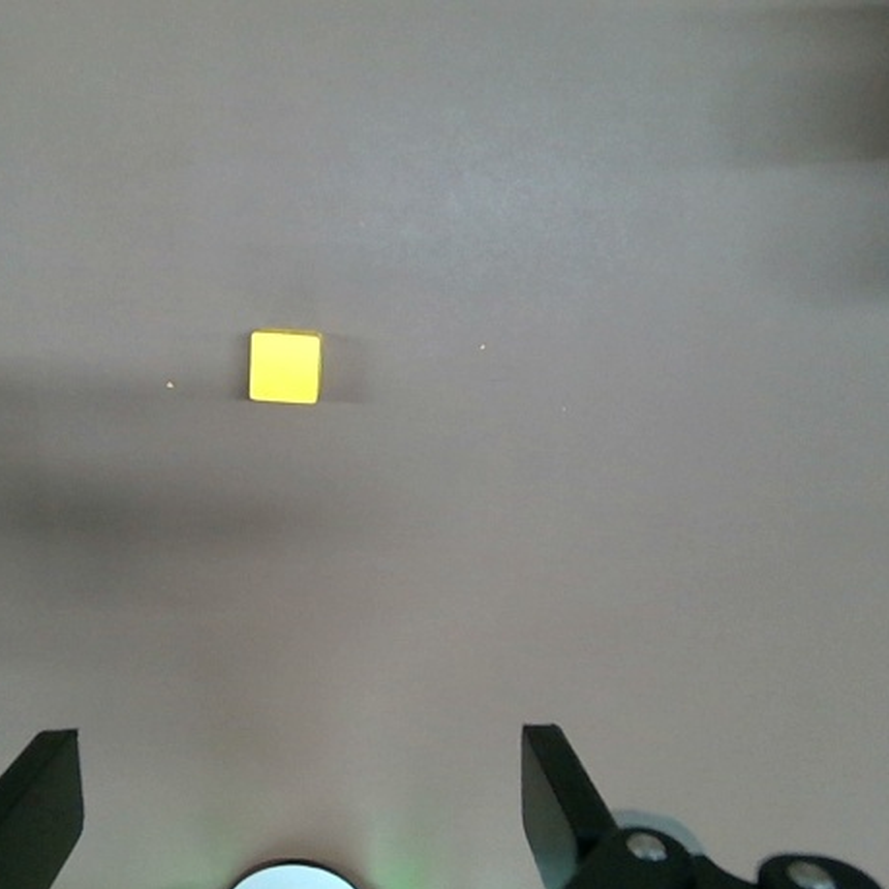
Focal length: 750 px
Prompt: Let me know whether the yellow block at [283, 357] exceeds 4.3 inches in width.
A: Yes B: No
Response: B

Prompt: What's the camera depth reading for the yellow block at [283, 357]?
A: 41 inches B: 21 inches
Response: B

